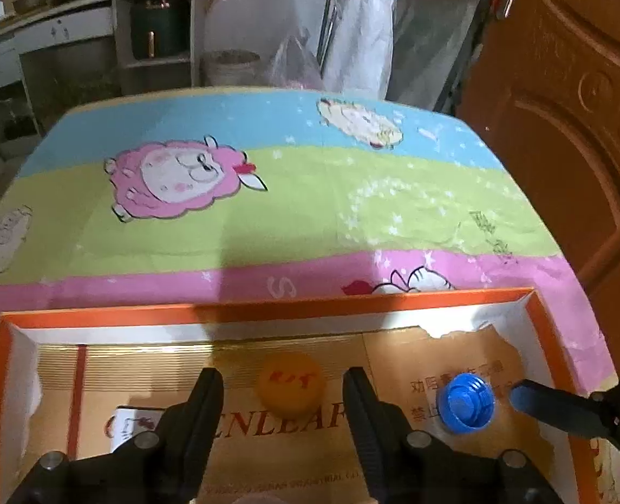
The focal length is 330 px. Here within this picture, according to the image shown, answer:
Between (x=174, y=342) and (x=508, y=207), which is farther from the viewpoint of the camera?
(x=508, y=207)

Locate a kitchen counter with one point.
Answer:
(83,14)

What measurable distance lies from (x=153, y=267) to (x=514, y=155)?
778mm

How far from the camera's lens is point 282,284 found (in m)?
0.184

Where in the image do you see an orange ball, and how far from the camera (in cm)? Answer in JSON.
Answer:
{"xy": [292, 380], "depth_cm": 13.5}

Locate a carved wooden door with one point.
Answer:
(614,127)

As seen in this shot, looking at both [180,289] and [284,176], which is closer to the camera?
[180,289]

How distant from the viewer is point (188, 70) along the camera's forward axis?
4.055 ft

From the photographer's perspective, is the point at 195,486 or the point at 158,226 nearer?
the point at 195,486

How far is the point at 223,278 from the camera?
0.592ft

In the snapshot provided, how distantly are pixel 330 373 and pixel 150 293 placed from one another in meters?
0.105

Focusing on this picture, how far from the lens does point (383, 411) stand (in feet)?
0.288

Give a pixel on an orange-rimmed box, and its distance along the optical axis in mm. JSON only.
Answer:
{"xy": [256, 314], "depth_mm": 141}

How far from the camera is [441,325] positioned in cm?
17.6

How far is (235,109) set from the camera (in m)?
0.316

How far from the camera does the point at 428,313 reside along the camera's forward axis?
0.166 meters

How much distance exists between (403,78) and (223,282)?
4.565ft

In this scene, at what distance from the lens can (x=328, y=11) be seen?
1.389 meters

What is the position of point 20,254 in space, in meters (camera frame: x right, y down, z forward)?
(-0.199, -0.005, 0.165)

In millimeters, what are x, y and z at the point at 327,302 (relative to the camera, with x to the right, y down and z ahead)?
(8, 22, 144)

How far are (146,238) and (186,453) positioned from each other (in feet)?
0.511
